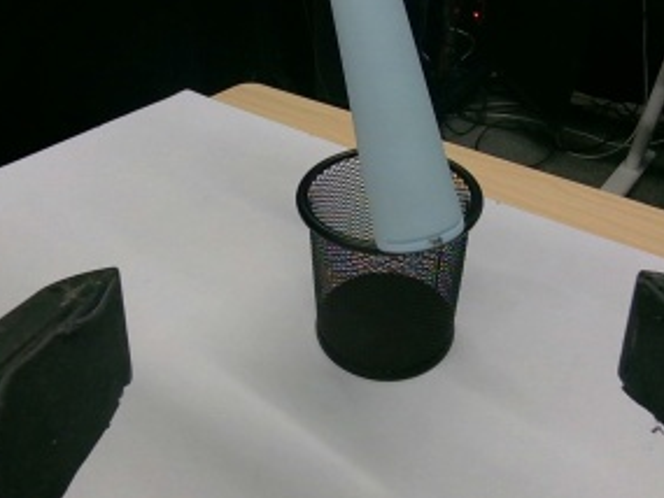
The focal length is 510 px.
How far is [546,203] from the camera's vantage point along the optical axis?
17.09 inches

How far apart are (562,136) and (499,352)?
5.503ft

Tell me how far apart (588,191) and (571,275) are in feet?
0.48

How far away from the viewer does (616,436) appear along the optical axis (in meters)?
0.25

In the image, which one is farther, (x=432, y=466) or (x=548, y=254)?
(x=548, y=254)

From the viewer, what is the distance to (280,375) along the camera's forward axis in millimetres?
284

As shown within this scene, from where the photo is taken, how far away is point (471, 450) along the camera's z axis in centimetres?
24.6

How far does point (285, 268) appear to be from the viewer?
0.35 m

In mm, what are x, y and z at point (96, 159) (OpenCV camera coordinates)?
(-225, -86, 482)

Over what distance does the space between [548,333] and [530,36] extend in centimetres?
162.1

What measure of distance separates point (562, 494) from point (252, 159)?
0.36m

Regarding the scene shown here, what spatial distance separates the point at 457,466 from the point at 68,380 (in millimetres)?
214

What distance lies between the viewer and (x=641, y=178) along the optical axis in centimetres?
154.8

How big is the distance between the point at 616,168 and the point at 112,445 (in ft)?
5.55

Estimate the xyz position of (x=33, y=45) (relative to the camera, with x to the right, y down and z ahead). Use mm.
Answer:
(-446, -305, 749)

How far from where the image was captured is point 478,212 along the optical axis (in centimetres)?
23.2

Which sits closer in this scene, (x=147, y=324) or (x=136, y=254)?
(x=147, y=324)

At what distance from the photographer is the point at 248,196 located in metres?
0.42

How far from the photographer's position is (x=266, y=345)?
0.988 feet

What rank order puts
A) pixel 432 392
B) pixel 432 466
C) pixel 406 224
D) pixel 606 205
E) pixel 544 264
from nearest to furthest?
1. pixel 406 224
2. pixel 432 466
3. pixel 432 392
4. pixel 544 264
5. pixel 606 205

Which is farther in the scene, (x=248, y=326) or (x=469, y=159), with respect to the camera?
(x=469, y=159)

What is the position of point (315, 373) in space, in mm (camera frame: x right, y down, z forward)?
(-9, 70, 284)

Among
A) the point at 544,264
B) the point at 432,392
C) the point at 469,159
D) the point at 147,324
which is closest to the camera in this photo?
the point at 432,392
